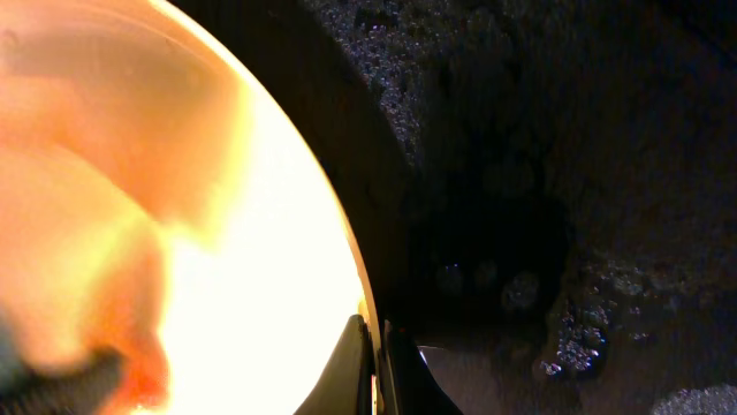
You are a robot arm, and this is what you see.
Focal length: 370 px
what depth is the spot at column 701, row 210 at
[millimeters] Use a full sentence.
Measured from the camera, the spot at column 701, row 210 is 77 millimeters away.

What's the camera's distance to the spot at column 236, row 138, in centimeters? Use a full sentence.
The z-distance from the camera to the spot at column 236, row 138 is 10.3 centimeters.

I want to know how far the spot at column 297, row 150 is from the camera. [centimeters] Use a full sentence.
From where the picture was taken, the spot at column 297, row 150 is about 9.6 centimeters away.

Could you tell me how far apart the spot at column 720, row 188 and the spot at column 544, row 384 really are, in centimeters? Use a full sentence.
The Euclidean distance from the spot at column 720, row 188 to the spot at column 544, row 384 measures 6.0 centimeters.

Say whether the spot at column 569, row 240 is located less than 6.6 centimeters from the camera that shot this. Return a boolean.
false

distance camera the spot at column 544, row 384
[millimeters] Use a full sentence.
Relative to the camera, the spot at column 544, row 384 sits at a depth of 96 millimeters.

